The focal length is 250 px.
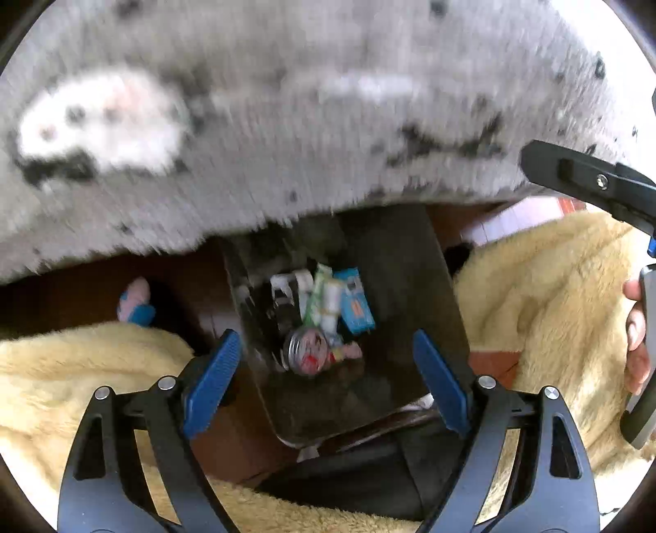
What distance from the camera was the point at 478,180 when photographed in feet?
0.53

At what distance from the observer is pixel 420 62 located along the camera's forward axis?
7.2 cm

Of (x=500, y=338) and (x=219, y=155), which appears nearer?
(x=219, y=155)

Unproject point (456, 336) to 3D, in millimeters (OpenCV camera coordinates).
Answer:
(137, 77, 239)

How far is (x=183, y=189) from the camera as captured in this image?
0.10 metres

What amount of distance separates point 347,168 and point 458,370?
0.377 ft

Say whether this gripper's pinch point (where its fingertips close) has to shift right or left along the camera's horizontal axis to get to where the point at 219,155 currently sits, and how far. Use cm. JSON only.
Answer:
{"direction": "left", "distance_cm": 4.7}

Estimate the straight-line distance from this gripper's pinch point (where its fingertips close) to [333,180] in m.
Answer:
0.09

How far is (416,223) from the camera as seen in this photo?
0.857 feet

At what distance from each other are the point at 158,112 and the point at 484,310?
1.250ft

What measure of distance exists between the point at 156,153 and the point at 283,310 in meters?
0.29

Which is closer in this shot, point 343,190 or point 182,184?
point 182,184

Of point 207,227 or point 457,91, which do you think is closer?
point 457,91

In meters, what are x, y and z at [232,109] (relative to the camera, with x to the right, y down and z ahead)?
(-0.036, -0.058, 0.076)

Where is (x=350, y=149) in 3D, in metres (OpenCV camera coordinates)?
(0.011, -0.058, 0.118)

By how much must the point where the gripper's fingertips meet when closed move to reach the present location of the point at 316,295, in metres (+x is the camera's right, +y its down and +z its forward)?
(-0.018, 0.010, 0.235)

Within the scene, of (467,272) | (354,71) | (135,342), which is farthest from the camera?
(467,272)

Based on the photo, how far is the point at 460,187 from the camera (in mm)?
174

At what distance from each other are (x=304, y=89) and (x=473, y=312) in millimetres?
346

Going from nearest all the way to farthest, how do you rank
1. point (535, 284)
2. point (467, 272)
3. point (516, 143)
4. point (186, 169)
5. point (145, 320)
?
point (186, 169) → point (516, 143) → point (535, 284) → point (145, 320) → point (467, 272)

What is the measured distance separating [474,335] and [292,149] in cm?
34.1

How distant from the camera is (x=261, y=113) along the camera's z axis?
0.270 ft

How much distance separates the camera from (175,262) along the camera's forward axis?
37.0 centimetres

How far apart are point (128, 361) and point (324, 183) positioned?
226 millimetres

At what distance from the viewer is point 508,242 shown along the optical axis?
0.960 ft

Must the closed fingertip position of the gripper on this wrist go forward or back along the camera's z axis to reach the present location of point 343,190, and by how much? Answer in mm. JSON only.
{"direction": "forward", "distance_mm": 27}

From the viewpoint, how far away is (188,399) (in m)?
0.06
